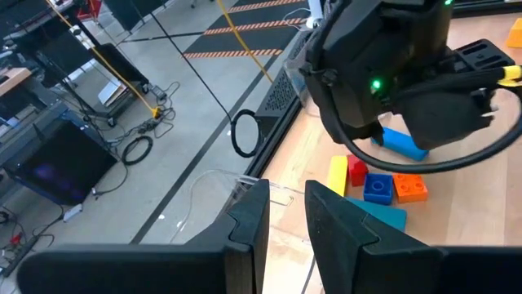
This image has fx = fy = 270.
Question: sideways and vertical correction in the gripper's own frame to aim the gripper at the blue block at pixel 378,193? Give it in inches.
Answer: 5.2 inches right, then 4.2 inches down

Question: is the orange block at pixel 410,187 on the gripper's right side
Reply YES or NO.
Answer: YES

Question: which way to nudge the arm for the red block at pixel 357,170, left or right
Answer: right

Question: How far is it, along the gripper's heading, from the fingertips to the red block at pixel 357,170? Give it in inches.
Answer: 8.6 inches

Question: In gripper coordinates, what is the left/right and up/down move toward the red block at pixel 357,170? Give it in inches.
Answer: 4.4 inches right, then 3.5 inches down

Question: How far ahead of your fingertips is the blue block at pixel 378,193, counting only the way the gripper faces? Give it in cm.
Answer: 19.2 centimetres

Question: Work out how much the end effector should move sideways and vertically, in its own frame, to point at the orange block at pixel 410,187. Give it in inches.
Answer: 6.5 inches right, then 3.7 inches down

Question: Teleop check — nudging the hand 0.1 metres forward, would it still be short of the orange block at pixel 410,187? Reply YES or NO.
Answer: YES

